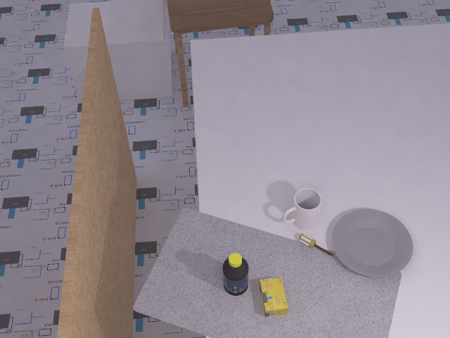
Find the depth of the bottle @ (235, 274). 1.39 m
How far back from the lens is the point at (332, 243)? 1.52 m
What depth would a depth sensor at the camera report for the screwdriver @ (311, 243)? 1.52 m
Taking the mug @ (303, 215) as the closer one, how much farther is the point at (253, 13)? 1.06 m
Kindly provide the distance between the point at (253, 13) and the box @ (273, 296). 1.50 m
What's the depth of the point at (399, 315) in this frame? 1.42 m
